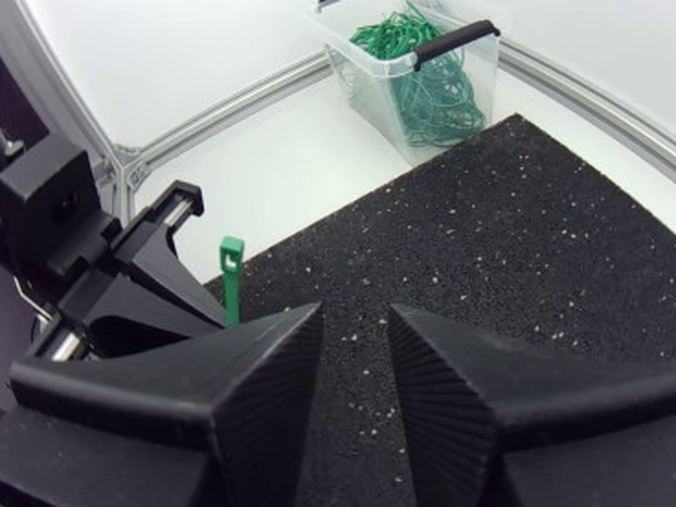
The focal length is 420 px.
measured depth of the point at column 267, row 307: 46.4cm
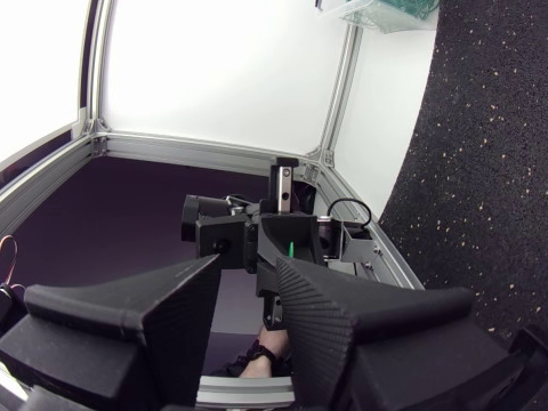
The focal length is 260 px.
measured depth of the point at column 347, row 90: 70.4cm
